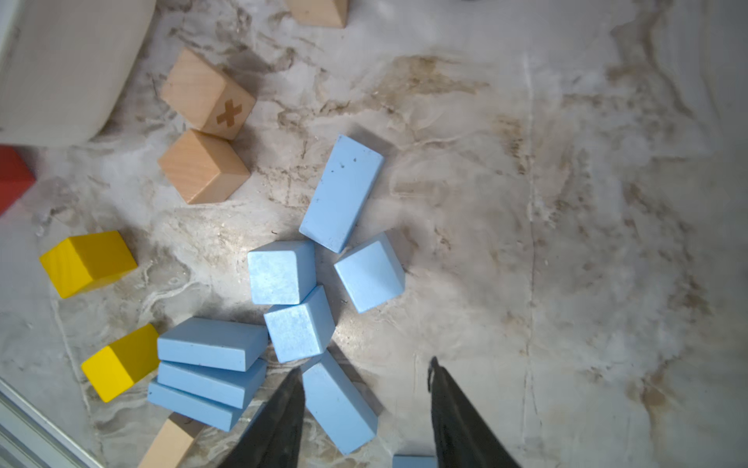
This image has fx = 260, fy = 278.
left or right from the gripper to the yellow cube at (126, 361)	left
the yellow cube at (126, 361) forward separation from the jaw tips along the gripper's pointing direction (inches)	2
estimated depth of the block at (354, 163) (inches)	6
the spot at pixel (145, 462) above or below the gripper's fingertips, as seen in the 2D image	below
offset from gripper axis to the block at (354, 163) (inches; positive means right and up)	(0, 2)
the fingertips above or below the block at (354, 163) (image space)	below
